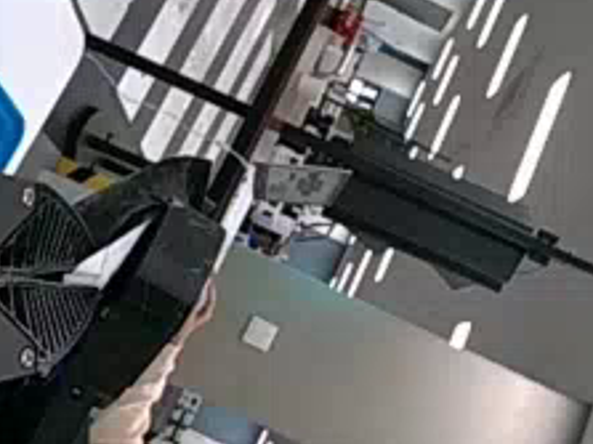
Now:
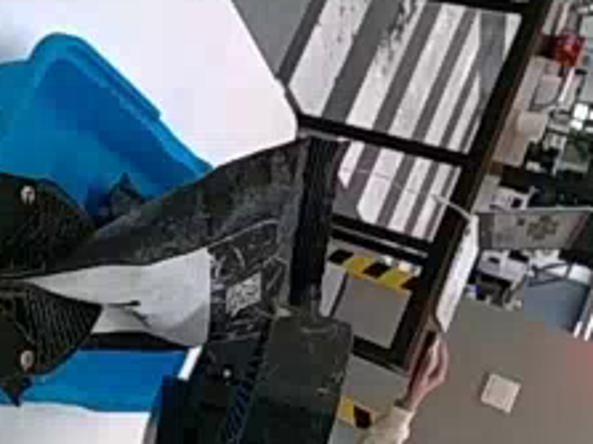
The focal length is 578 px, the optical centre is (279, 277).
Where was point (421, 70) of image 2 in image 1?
[217, 15]
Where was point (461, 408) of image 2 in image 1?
[225, 346]
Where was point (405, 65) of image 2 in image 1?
[202, 6]
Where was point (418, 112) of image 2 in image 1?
[211, 58]
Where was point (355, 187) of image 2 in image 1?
[140, 122]
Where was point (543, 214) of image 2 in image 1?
[311, 171]
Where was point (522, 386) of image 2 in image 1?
[280, 329]
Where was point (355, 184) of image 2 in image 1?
[140, 119]
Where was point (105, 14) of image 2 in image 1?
out of view
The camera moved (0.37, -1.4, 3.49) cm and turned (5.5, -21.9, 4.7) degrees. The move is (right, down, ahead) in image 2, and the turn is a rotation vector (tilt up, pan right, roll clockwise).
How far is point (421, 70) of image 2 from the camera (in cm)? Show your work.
Same point in image 1: (217, 15)
Lens distortion: small
With the camera's turn undone = (217, 15) rotated by (-5.5, 21.9, -4.7) degrees = (421, 71)
Disparity in y = 71 - 70 = 1 px, too small to triangulate
Estimated depth ~ 393.5 cm
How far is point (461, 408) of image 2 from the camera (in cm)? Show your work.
Same point in image 1: (225, 346)
Lens distortion: small
With the camera's turn undone = (225, 346) rotated by (-5.5, 21.9, -4.7) degrees = (461, 403)
Disparity in y = 403 - 408 = -5 px, too small to triangulate
Estimated depth ~ 238.8 cm
